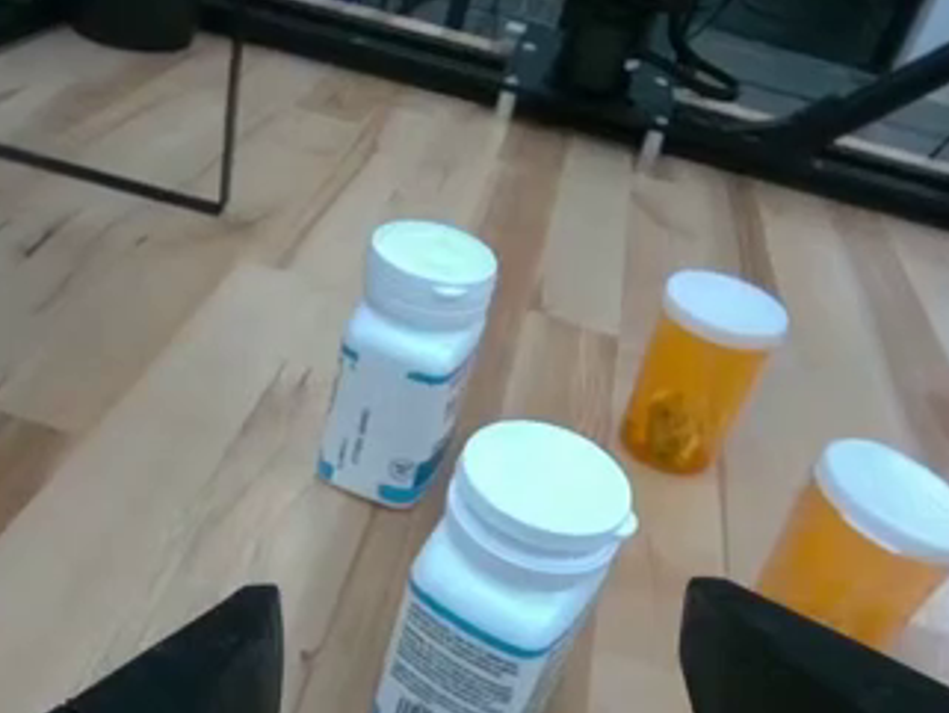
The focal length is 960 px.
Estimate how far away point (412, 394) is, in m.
0.296
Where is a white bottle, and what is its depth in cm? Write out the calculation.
Location: (533, 534)
Endpoints: (418, 559), (573, 639)
Size in pixels = √((573 - 418)² + (639 - 559)²) = 174 px
Actual size ≈ 3.9 cm
Distance from the camera = focal length · actual size / size in pixels = 960 · 3.9 / 174 = 21.5 cm
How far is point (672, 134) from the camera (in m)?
0.688
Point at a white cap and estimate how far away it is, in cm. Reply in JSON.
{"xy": [888, 492], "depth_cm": 25.9}
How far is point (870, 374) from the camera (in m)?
0.473
